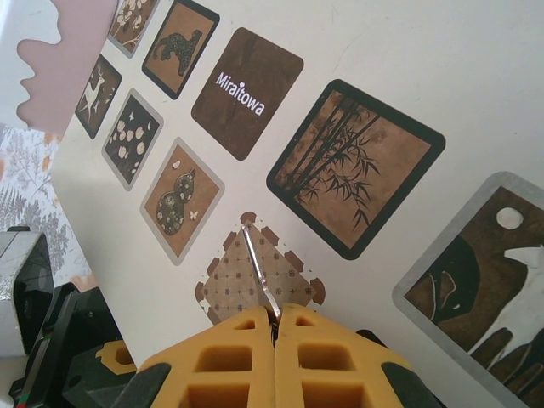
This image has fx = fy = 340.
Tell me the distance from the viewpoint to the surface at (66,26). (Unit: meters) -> 0.34
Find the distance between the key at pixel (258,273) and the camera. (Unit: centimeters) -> 10
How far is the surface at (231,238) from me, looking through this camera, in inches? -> 4
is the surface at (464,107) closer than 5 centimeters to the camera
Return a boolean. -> False
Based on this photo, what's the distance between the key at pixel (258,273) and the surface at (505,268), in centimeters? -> 6
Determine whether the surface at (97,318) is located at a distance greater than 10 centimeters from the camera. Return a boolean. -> True
